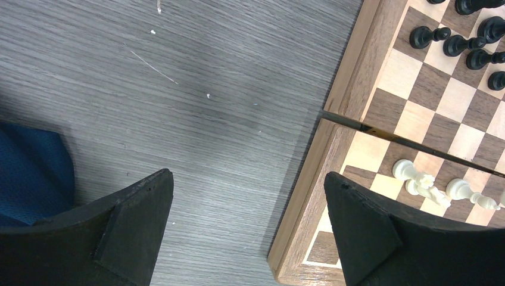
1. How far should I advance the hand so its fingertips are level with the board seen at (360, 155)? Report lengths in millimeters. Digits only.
40
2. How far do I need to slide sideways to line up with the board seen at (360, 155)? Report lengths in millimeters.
right by 87
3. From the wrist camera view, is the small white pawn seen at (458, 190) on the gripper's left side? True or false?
False
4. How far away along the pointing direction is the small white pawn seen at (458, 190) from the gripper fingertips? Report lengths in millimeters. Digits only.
30
